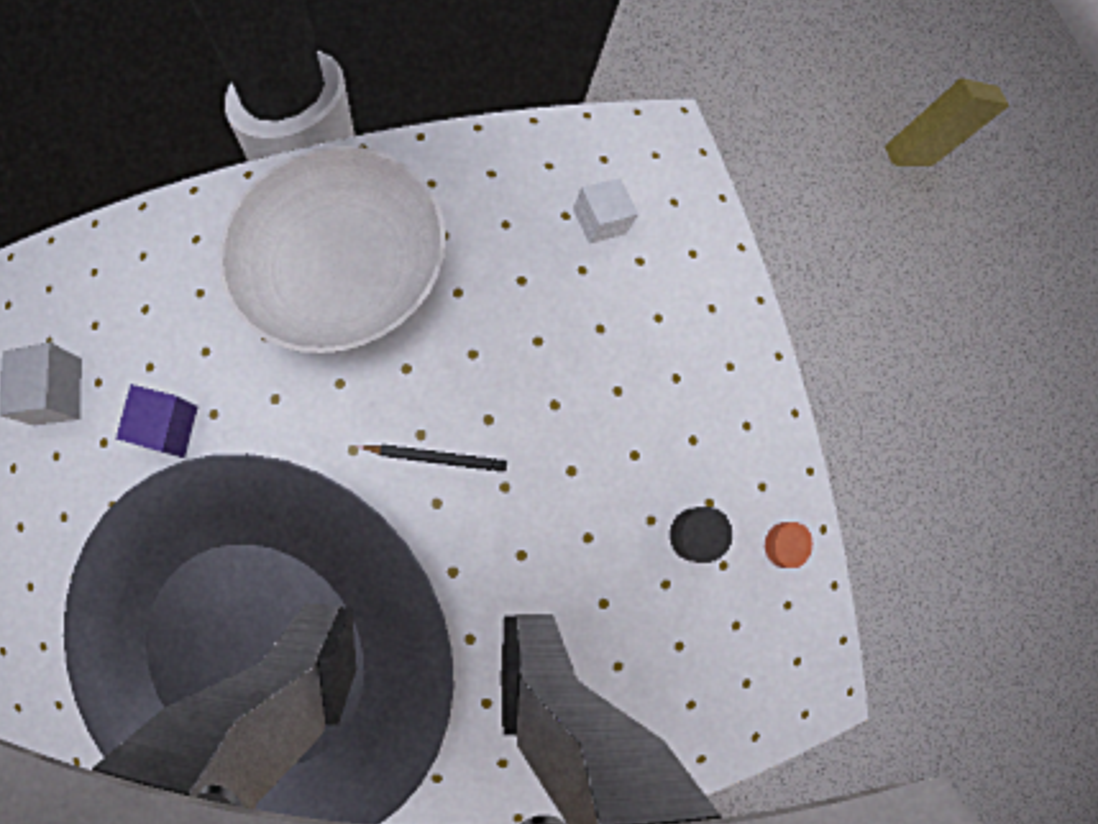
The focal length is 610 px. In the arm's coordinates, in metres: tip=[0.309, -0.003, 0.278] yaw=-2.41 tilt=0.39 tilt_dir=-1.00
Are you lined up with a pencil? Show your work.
Pencil: at (436, 456)
Where the gripper would land: (436, 564)
Gap right in the picture: about -0.002 m
Gap up in the picture: about 0.064 m
Picture right, in the arm's axes = (cos(yaw), sin(yaw)) = (cos(-2.41), sin(-2.41)) = (-0.744, -0.668)
Picture up, in the arm's axes = (-sin(yaw), cos(yaw)) = (0.668, -0.744)
Move = gap right * picture right + gap up * picture up = -0.002 * (-0.744, -0.668) + 0.064 * (0.668, -0.744) = (0.044, -0.046) m
Target = tip + move = (0.309, -0.003) + (0.044, -0.046) = (0.353, -0.049) m
Length of the move = sqrt(0.044^2 + (-0.046)^2) = 0.064 m
Lined up (within 0.02 m)? 0.064 >= 0.02, so no
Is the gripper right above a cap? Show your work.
Cap: at (702, 533)
Where the gripper would land: (436, 564)
Gap right in the picture: about 0.157 m
Gap up in the picture: about 0.022 m
Picture right, in the arm's axes = (cos(yaw), sin(yaw)) = (cos(-2.41), sin(-2.41)) = (-0.744, -0.668)
Picture up, in the arm's axes = (-sin(yaw), cos(yaw)) = (0.668, -0.744)
Move = gap right * picture right + gap up * picture up = 0.157 * (-0.744, -0.668) + 0.022 * (0.668, -0.744) = (-0.102, -0.121) m
Target = tip + move = (0.309, -0.003) + (-0.102, -0.121) = (0.207, -0.124) m
Length of the move = sqrt((-0.102)^2 + (-0.121)^2) = 0.158 m
Lined up (within 0.02 m)? 0.158 >= 0.02, so no
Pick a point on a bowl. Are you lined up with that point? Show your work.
Bowl: at (331, 249)
Where the gripper would land: (436, 564)
Gap right in the picture: about -0.078 m
Gap up in the picture: about 0.195 m
Picture right, in the arm's axes = (cos(yaw), sin(yaw)) = (cos(-2.41), sin(-2.41)) = (-0.744, -0.668)
Picture up, in the arm's axes = (-sin(yaw), cos(yaw)) = (0.668, -0.744)
Move = gap right * picture right + gap up * picture up = -0.078 * (-0.744, -0.668) + 0.195 * (0.668, -0.744) = (0.188, -0.093) m
Target = tip + move = (0.309, -0.003) + (0.188, -0.093) = (0.497, -0.096) m
Length of the move = sqrt(0.188^2 + (-0.093)^2) = 0.210 m
Lined up (within 0.02 m)? 0.210 >= 0.02, so no
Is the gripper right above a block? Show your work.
Block: at (605, 211)
Where the gripper would land: (436, 564)
Gap right in the picture: about 0.096 m
Gap up in the picture: about 0.222 m
Picture right, in the arm's axes = (cos(yaw), sin(yaw)) = (cos(-2.41), sin(-2.41)) = (-0.744, -0.668)
Picture up, in the arm's axes = (-sin(yaw), cos(yaw)) = (0.668, -0.744)
Move = gap right * picture right + gap up * picture up = 0.096 * (-0.744, -0.668) + 0.222 * (0.668, -0.744) = (0.077, -0.229) m
Target = tip + move = (0.309, -0.003) + (0.077, -0.229) = (0.386, -0.232) m
Length of the move = sqrt(0.077^2 + (-0.229)^2) = 0.242 m
Lined up (within 0.02 m)? 0.242 >= 0.02, so no
